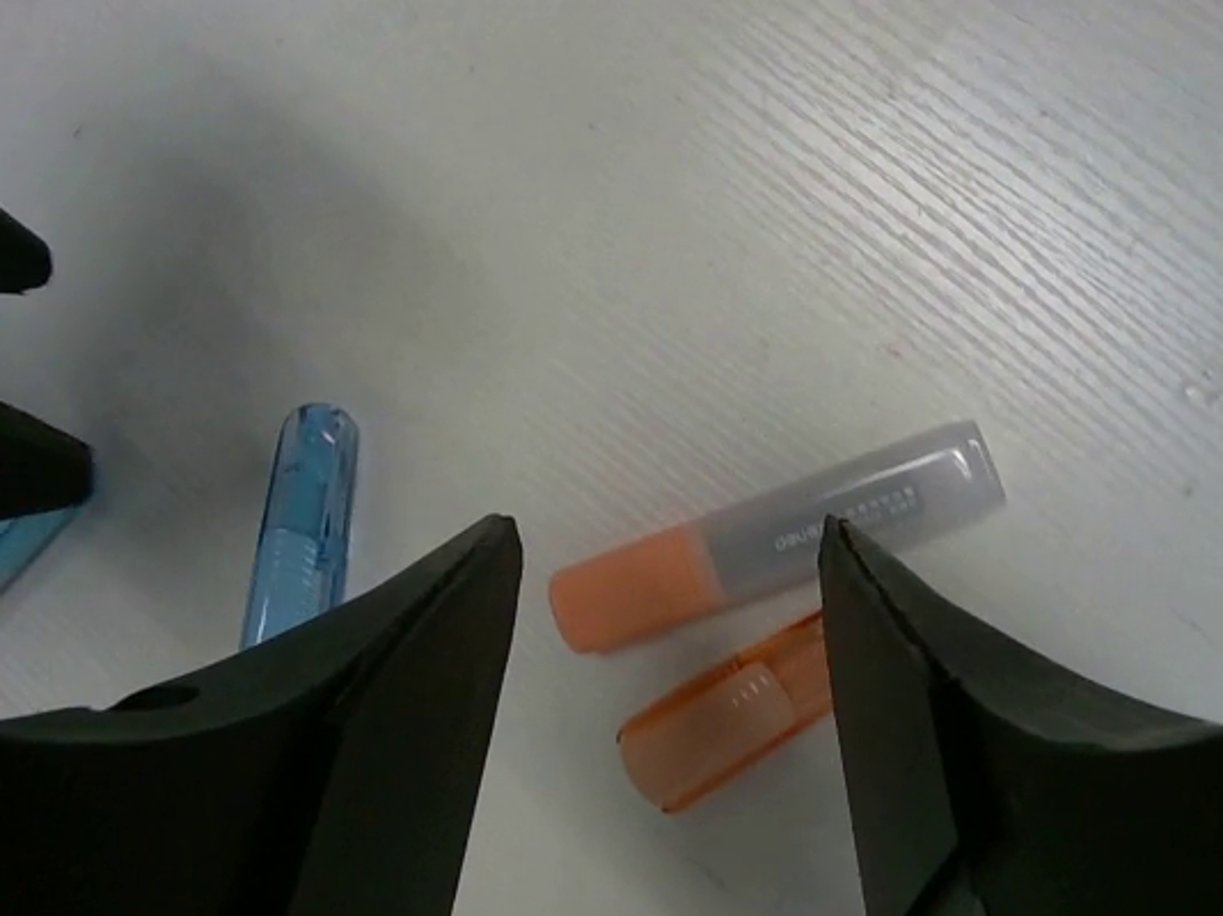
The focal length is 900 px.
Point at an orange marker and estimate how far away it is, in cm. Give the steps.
Location: (734, 715)
Edges: (709, 669), (764, 754)
Apparent span = √((764 - 709)² + (754 - 669)²) = 101 px
True span ≈ 2.5 cm
Depth = focal length · true span / apparent span = 900 · 2.5 / 101 = 22.3 cm
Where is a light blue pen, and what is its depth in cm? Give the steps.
Location: (301, 566)
Edges: (261, 522), (347, 536)
Apparent span = √((347 - 261)² + (536 - 522)²) = 87 px
True span ≈ 2.5 cm
Depth = focal length · true span / apparent span = 900 · 2.5 / 87 = 25.9 cm
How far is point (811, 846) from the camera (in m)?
0.236
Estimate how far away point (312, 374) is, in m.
0.268
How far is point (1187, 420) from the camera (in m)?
0.211
